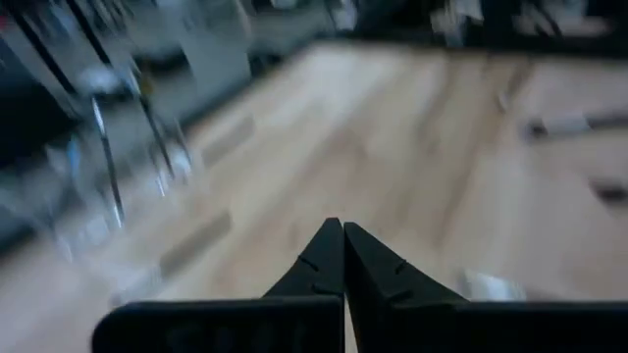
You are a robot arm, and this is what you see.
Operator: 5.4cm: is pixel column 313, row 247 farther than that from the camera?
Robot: Yes
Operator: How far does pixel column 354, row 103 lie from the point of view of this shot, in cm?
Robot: 49.0
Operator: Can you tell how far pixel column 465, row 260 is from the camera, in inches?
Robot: 10.4
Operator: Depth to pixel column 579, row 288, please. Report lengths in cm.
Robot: 23.4
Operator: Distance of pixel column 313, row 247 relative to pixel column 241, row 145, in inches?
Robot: 15.1
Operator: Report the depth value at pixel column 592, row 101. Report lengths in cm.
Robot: 40.5
